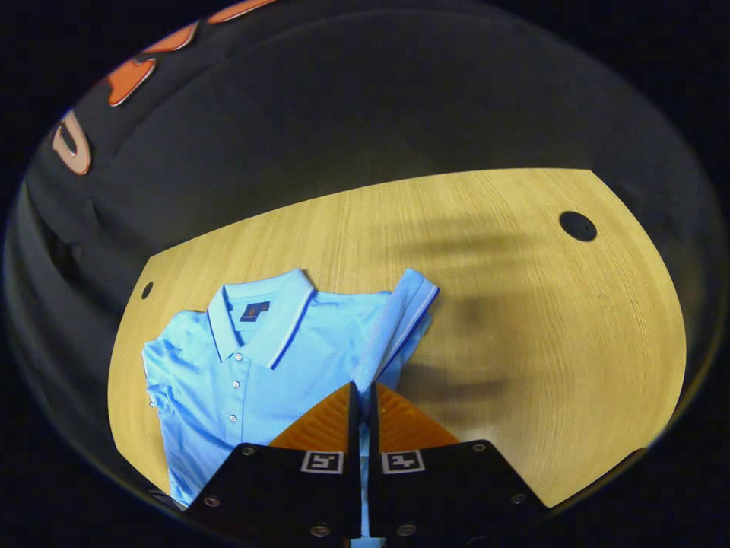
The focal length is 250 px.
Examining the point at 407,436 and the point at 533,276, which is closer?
the point at 407,436

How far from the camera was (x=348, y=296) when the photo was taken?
229 millimetres

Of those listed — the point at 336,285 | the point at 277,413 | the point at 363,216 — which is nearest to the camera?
the point at 277,413

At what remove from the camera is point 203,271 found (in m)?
0.356

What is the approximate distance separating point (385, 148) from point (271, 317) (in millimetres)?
261

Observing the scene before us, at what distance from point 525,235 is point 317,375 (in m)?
0.257

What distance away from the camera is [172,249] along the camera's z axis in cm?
47.1

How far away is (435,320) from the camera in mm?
194

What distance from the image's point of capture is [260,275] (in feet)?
0.981

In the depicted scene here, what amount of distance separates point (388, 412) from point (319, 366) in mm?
118

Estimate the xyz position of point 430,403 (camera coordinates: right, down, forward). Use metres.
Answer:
(0.050, 0.110, 0.155)

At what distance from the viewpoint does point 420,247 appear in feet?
0.801

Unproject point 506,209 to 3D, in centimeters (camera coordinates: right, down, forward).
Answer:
(16.4, -8.5, 23.8)

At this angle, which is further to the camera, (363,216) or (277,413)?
(363,216)

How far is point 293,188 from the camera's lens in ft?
1.101

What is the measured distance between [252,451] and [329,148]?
32.2cm

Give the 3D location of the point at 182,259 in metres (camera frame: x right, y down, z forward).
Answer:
(-0.392, -0.040, 0.417)

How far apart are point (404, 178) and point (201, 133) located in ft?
0.950

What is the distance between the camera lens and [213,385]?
0.217 m

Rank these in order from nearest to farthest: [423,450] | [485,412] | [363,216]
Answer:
[423,450] → [485,412] → [363,216]

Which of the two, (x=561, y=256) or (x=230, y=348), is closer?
(x=561, y=256)

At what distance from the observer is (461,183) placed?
28.3cm

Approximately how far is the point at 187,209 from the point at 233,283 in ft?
0.719
